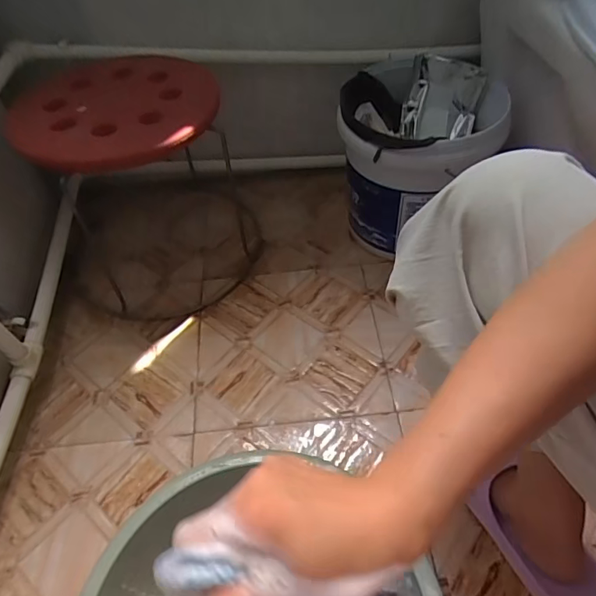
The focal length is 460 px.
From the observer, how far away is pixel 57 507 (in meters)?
0.613

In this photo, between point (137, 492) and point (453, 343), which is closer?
point (453, 343)

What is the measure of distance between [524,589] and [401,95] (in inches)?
29.57

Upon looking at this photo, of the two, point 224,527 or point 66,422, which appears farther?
point 66,422

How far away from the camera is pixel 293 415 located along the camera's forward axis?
26.94 inches

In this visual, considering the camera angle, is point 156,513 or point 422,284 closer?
point 422,284

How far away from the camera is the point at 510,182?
0.341m

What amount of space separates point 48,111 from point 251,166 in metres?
0.397

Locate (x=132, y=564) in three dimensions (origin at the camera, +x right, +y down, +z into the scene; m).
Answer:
(-0.172, 0.277, 0.481)

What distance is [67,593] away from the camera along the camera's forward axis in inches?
21.65

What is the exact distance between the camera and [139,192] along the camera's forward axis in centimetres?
94.0

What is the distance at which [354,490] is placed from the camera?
0.252 meters

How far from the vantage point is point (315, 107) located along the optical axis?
0.895 metres

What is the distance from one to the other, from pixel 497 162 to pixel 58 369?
695 mm

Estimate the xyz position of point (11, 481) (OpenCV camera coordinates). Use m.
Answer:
(-0.393, 0.253, 0.637)

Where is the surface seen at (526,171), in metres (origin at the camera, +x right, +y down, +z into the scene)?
(0.172, -0.095, 0.348)

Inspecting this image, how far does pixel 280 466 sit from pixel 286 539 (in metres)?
0.044

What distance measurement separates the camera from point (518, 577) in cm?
53.6

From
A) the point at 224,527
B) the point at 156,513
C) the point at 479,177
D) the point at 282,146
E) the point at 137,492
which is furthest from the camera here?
the point at 282,146

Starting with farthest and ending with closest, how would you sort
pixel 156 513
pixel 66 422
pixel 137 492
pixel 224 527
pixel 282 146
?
pixel 282 146 → pixel 66 422 → pixel 137 492 → pixel 156 513 → pixel 224 527

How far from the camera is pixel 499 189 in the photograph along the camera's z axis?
33.7 centimetres

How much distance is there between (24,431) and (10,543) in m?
0.150

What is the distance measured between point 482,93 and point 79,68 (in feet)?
2.195
